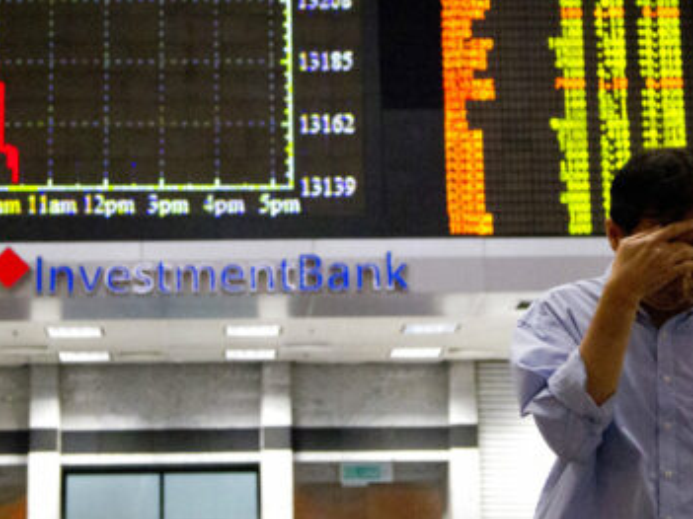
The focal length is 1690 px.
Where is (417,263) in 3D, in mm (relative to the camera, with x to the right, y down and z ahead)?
(459, 24, 11006)

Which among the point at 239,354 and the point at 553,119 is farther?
the point at 239,354

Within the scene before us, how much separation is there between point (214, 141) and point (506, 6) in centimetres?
210

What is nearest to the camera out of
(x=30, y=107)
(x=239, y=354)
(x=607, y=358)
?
(x=607, y=358)

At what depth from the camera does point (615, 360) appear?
7.59ft

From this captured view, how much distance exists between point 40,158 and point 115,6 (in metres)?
1.13

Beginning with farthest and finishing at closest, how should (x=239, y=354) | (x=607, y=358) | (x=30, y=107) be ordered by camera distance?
(x=239, y=354)
(x=30, y=107)
(x=607, y=358)

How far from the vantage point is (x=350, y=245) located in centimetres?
1097

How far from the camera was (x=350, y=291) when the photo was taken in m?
11.0

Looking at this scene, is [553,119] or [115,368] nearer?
[553,119]

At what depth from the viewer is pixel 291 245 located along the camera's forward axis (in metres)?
11.0

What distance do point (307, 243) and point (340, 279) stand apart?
12.6 inches

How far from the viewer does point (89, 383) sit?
59.1 feet

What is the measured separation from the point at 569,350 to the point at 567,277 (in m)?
8.60

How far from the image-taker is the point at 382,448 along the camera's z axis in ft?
59.9

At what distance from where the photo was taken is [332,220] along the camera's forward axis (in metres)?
11.0

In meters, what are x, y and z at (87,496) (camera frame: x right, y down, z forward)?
(-2.76, 2.53, 18.00)

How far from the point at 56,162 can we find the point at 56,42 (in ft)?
2.64

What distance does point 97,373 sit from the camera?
59.2 feet

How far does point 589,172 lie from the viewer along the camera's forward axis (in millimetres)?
10885

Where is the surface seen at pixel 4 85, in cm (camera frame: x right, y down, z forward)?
(-221, -112, 1081)

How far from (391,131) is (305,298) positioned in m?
1.23
